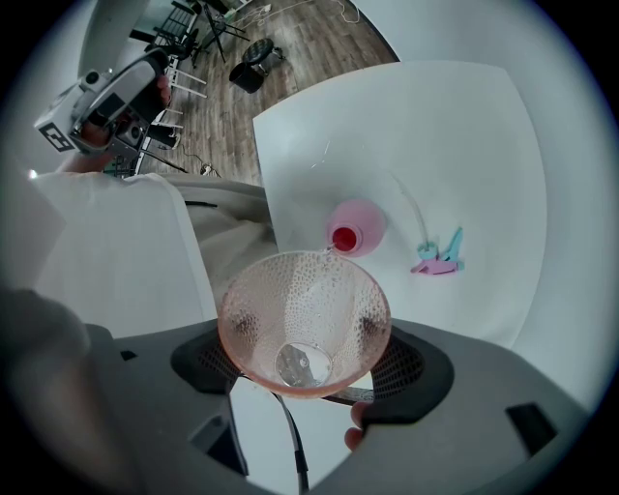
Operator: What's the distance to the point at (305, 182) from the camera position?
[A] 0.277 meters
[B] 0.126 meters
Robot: A
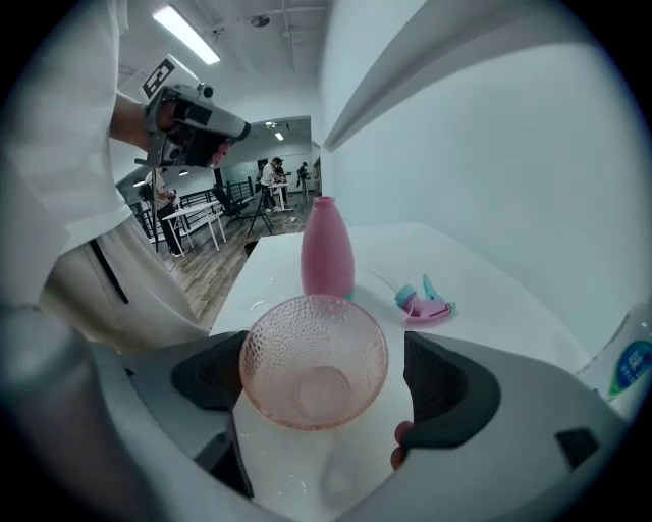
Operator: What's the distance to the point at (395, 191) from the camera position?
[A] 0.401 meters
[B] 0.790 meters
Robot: B
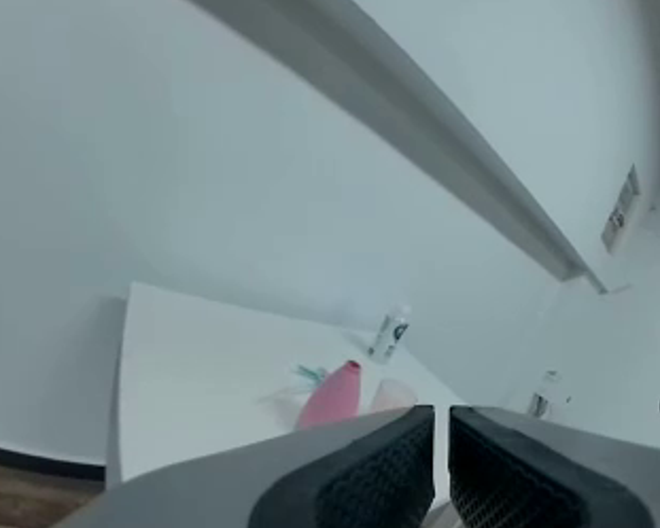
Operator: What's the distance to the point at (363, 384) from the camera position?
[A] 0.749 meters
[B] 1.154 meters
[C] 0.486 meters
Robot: A
